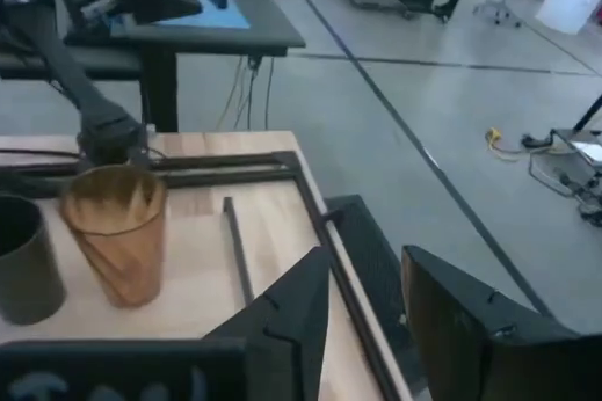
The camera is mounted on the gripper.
| gripper advance to level with the black cup | 0.182 m |
| end effector line-up move for the black cup | left by 0.288 m, down by 0.115 m |
